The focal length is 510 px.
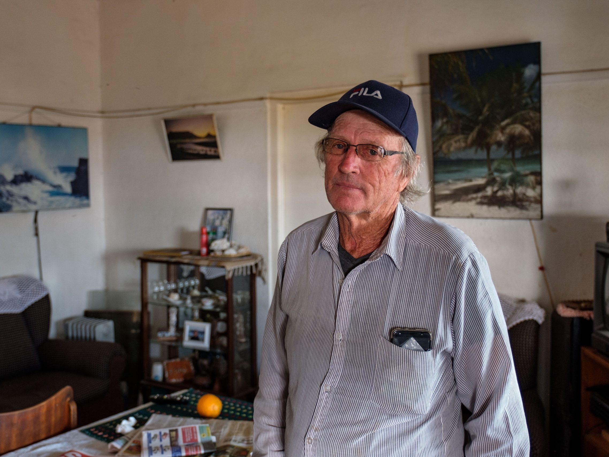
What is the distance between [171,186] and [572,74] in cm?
291

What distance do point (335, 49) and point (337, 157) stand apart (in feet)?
7.68

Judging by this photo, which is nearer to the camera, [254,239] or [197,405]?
[197,405]

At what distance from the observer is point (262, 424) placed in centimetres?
145

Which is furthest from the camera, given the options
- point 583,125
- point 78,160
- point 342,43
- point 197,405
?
point 78,160

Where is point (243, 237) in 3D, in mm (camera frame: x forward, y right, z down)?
(3848, -455, 64)

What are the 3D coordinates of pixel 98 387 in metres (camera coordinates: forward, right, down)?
(3.33, -1.34, 1.03)

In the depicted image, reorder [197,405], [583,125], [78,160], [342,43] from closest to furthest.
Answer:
1. [197,405]
2. [583,125]
3. [342,43]
4. [78,160]

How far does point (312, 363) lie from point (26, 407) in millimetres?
2454

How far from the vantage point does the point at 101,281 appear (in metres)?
4.55

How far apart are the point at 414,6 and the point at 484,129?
902mm

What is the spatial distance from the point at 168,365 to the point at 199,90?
6.88 feet

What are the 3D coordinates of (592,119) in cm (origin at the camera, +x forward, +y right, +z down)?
(284, 157, -60)

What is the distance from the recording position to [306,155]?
364 cm

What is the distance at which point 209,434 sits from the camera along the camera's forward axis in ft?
6.25

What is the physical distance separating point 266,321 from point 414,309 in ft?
1.58

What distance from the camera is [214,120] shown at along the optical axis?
12.5 feet

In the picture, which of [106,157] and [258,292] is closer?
[258,292]

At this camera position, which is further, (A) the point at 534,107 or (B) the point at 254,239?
(B) the point at 254,239

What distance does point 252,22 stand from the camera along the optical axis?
12.2ft

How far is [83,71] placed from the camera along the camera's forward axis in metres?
4.34

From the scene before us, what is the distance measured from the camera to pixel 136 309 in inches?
166

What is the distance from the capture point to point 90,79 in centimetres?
440
